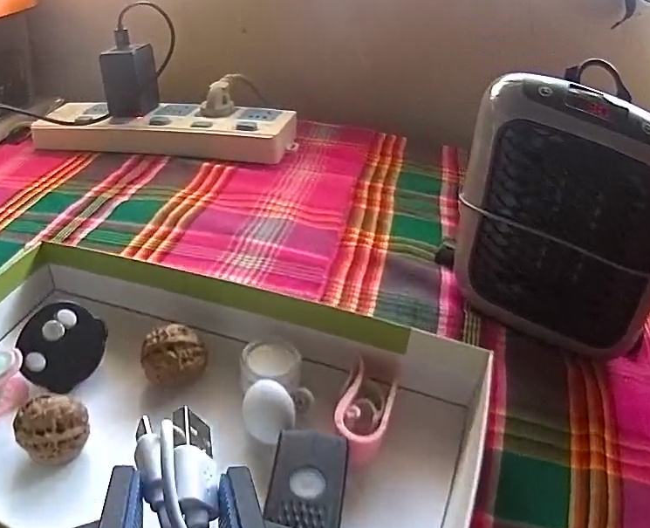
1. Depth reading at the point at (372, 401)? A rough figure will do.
0.22 m
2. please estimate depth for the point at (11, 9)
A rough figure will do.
0.51 m
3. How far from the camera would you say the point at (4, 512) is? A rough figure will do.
0.16 m
